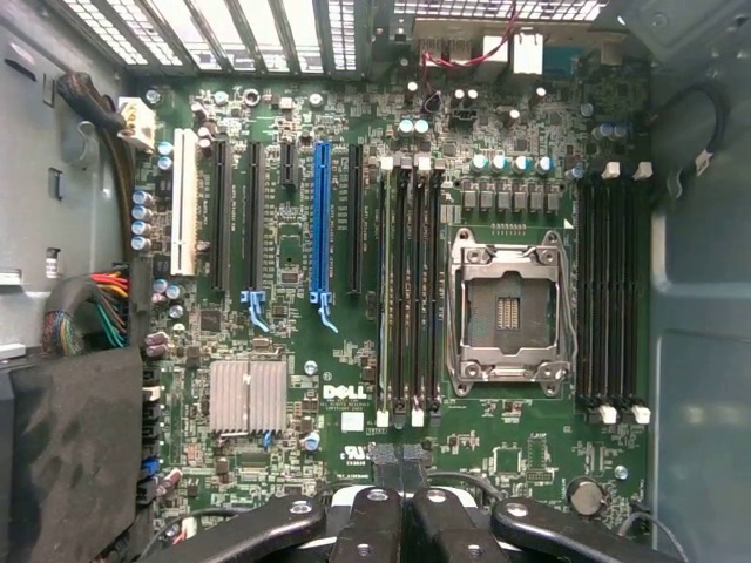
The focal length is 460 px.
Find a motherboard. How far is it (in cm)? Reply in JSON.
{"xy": [397, 263], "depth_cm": 28.8}
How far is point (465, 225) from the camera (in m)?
0.291
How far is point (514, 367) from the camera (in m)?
0.286
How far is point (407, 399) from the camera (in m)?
0.283
